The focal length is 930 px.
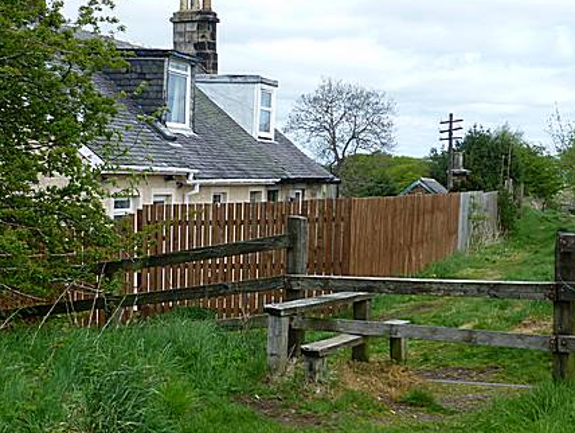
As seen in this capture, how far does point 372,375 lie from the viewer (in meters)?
8.64

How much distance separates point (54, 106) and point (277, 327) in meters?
3.18

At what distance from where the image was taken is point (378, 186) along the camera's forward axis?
159 ft

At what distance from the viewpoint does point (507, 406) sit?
6732 mm

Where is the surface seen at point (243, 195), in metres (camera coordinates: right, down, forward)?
(-1.08, -0.51, 22.81)

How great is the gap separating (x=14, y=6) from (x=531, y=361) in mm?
6205

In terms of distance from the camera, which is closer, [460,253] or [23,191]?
[23,191]

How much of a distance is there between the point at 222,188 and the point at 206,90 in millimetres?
7149

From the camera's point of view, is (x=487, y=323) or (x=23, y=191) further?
(x=487, y=323)

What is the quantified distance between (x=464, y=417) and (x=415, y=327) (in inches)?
44.3

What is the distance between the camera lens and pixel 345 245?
1558cm

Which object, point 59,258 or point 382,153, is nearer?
point 59,258

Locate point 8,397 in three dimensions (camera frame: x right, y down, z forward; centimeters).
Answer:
(-176, 114, 579)

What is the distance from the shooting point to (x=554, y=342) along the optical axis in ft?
24.7

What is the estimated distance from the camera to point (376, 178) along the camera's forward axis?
162 ft

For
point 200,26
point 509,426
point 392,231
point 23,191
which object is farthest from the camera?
point 200,26

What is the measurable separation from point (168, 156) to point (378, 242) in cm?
474

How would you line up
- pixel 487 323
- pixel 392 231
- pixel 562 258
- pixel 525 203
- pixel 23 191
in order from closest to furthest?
pixel 562 258 < pixel 23 191 < pixel 487 323 < pixel 392 231 < pixel 525 203

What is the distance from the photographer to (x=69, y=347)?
7.27 m

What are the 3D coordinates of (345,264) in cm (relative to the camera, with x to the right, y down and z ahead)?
(98, 80, 1561)

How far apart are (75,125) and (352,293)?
10.9ft

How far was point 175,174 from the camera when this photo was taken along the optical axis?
59.2 feet

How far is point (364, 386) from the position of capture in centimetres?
823
